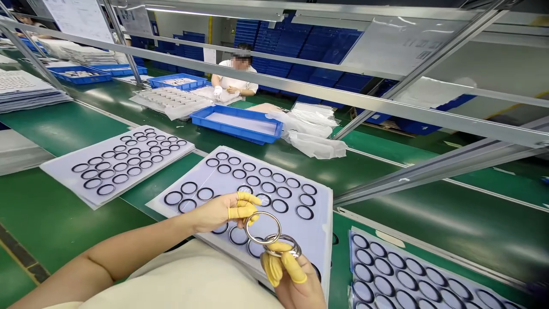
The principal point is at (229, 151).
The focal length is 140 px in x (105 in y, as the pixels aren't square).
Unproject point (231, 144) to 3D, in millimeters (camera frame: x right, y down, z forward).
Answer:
(17, -68, 1039)

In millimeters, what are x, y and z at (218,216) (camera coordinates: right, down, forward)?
(-17, 134, 211)

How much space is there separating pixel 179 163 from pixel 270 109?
116.9cm

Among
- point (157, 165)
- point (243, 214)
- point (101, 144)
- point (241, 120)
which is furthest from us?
point (241, 120)

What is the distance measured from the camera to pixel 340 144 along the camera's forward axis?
0.865m

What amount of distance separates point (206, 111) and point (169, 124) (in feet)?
1.099

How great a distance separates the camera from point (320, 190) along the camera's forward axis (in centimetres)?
51.0

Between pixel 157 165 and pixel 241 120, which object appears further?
pixel 241 120

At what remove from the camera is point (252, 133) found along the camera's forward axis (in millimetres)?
787

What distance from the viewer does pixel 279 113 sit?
900mm

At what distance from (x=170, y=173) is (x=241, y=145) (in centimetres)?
56.2

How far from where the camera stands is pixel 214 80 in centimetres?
134.4

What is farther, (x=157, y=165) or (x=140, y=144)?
(x=140, y=144)

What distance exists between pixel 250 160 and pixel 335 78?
3.271 metres

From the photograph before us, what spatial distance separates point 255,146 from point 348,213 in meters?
0.685

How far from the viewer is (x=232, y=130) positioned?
0.815 m

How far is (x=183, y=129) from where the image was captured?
1.069 meters

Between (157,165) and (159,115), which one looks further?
(159,115)

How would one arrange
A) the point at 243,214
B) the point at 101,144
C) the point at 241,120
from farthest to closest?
the point at 241,120 → the point at 101,144 → the point at 243,214

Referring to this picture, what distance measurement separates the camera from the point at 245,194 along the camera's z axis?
0.249 metres

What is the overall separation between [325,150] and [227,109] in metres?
0.786

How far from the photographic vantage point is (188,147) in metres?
0.766

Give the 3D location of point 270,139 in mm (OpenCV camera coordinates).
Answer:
(232, -89, 774)
